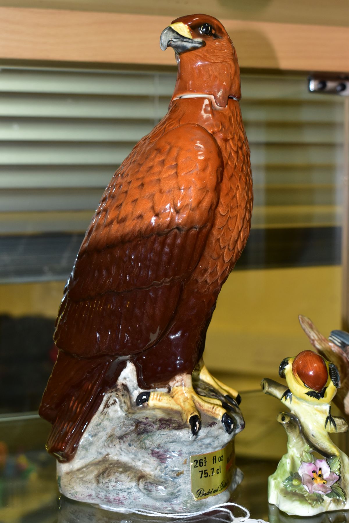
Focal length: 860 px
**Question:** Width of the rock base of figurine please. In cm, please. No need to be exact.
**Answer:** 10

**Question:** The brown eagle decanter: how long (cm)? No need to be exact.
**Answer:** 27

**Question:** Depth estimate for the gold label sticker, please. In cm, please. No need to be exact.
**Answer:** 46

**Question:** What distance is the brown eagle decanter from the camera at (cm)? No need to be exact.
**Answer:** 45

